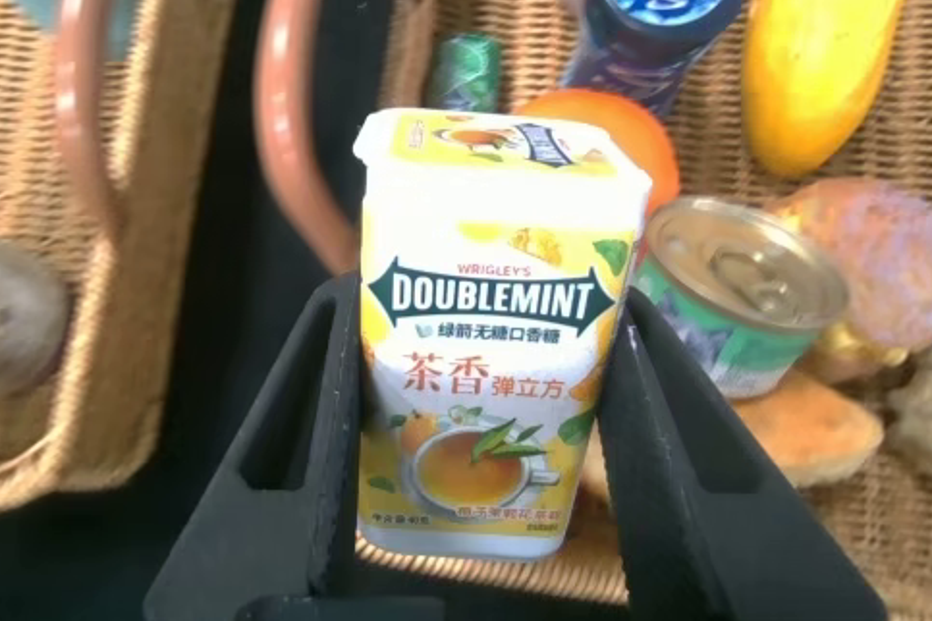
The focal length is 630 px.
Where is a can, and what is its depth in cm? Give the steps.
Pixel: (747, 288)
Opposite edges: (660, 209), (803, 352)
Apparent size = √((803 − 660)² + (352 − 209)²) = 202 px
Physical size ≈ 6.4 cm
Distance from the camera = focal length × physical size ÷ apparent size = 630 × 6.4 ÷ 202 = 20.0 cm
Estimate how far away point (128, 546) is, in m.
0.261
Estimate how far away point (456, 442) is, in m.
0.111
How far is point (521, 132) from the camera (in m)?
0.107
